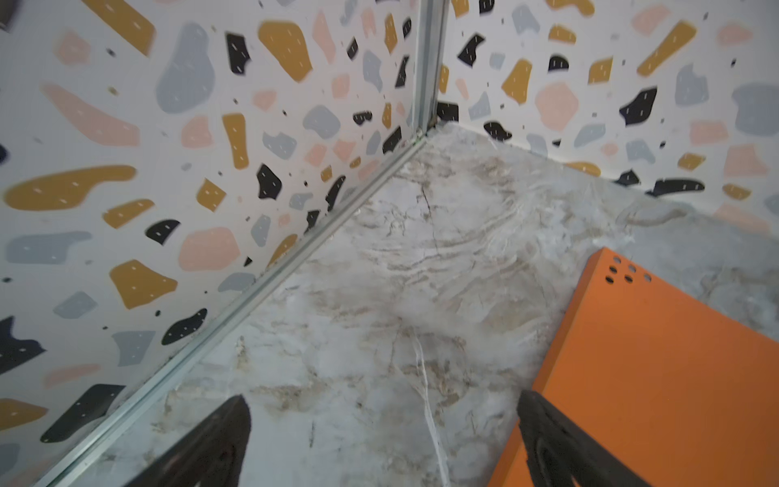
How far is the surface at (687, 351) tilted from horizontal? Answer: 4°
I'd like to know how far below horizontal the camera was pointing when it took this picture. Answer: 51°
